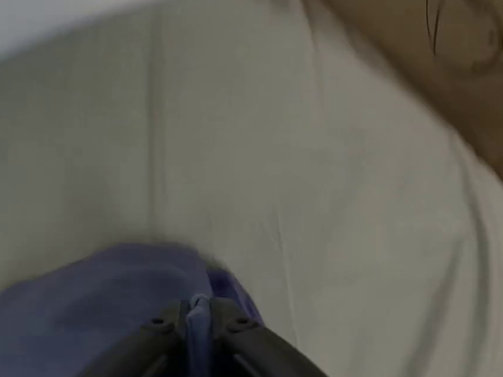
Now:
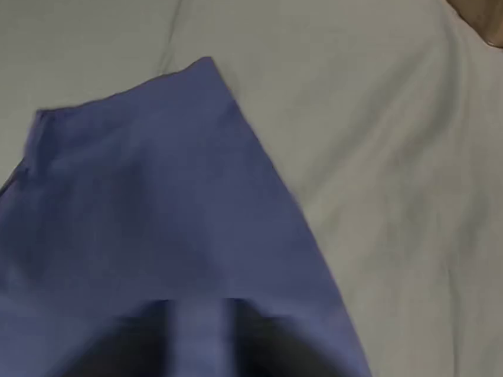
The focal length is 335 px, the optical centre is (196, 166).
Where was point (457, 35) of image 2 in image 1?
[484, 213]
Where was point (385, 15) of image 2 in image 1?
[405, 220]
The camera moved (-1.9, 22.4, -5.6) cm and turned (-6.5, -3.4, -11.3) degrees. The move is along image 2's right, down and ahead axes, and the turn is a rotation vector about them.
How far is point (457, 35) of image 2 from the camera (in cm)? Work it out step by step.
Match in image 1: (484, 213)
Lens distortion: too large to triangulate
Estimated depth: about 29.0 cm
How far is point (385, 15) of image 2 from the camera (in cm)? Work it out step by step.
Match in image 1: (405, 220)
Lens distortion: too large to triangulate
Estimated depth: about 30.9 cm
